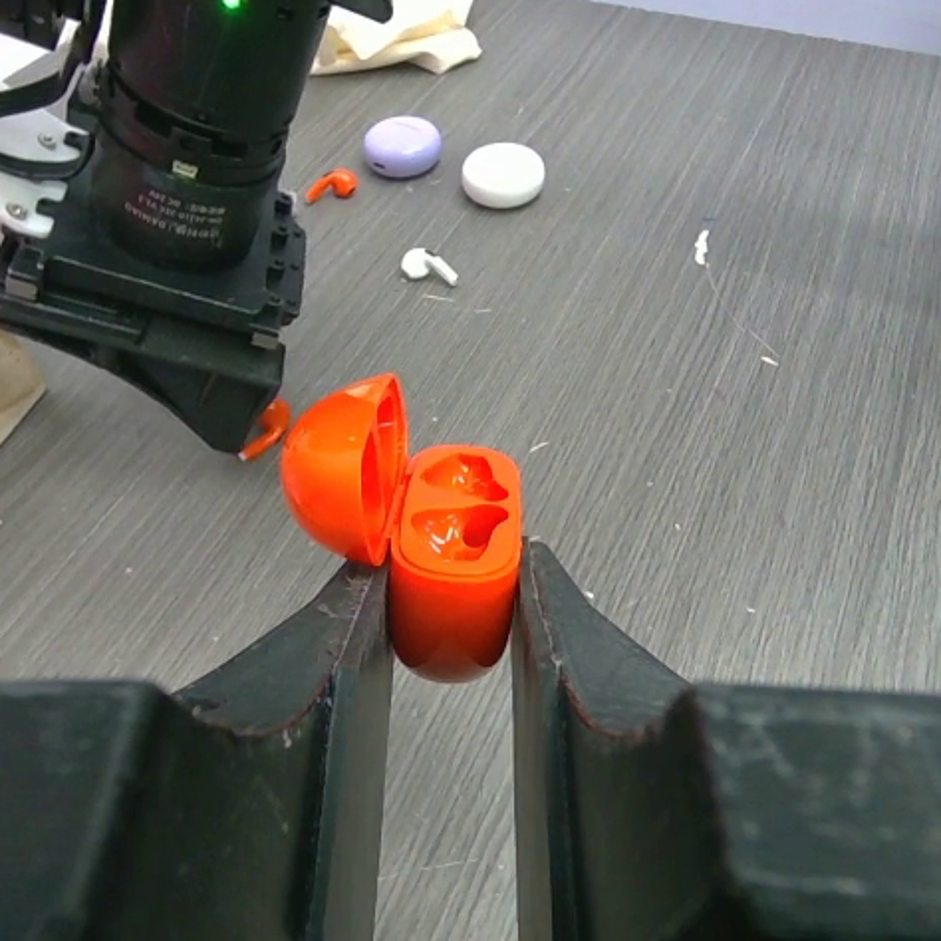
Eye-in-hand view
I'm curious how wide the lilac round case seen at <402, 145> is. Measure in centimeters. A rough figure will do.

5 centimetres wide.

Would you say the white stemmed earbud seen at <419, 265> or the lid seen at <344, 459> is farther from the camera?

The white stemmed earbud, I'd say.

